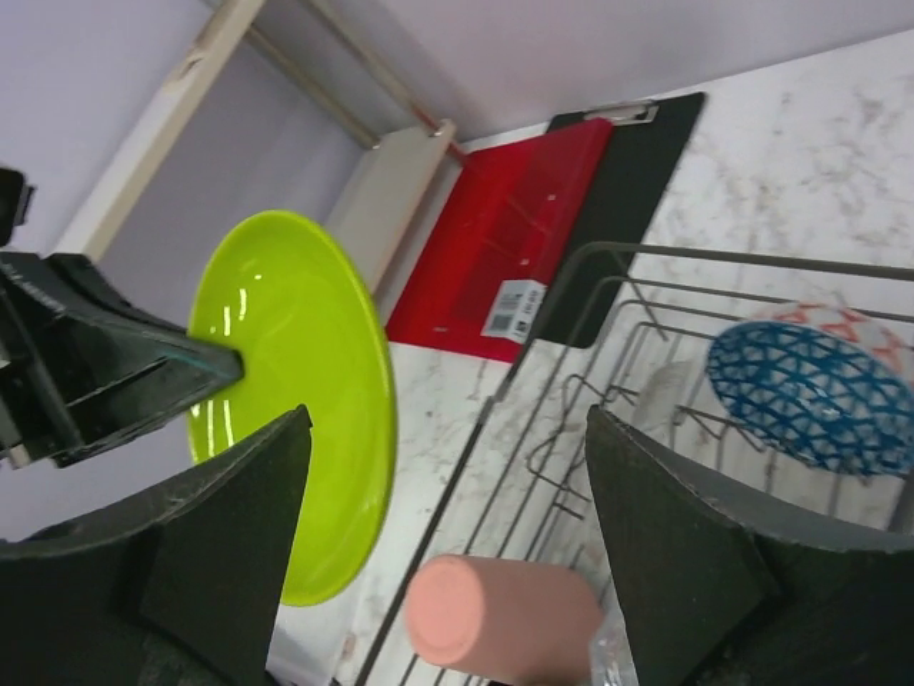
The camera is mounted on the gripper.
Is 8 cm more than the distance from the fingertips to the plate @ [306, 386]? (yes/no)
no
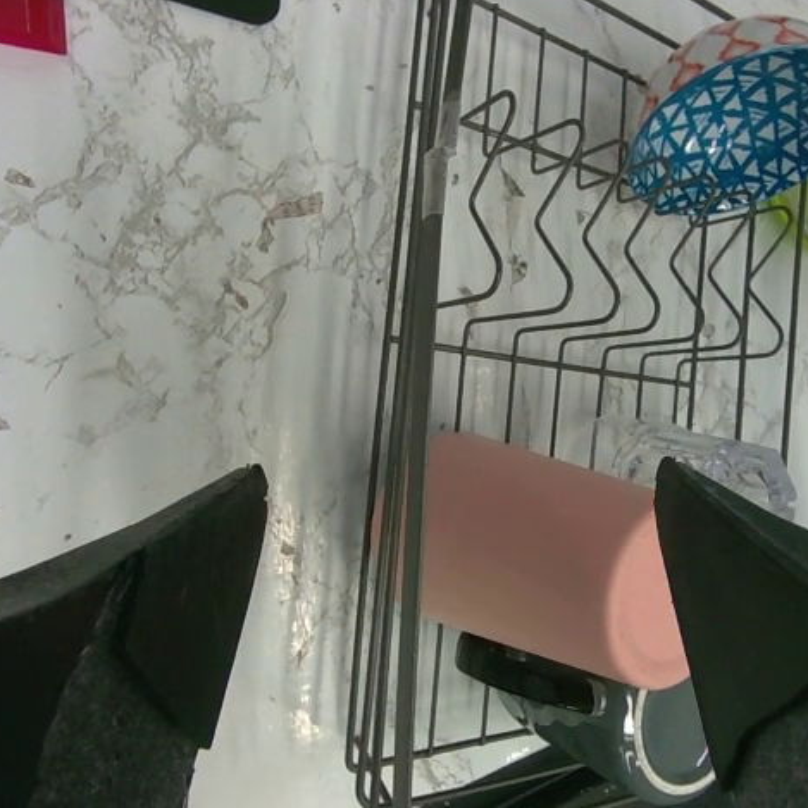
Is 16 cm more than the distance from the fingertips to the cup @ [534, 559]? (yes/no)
yes
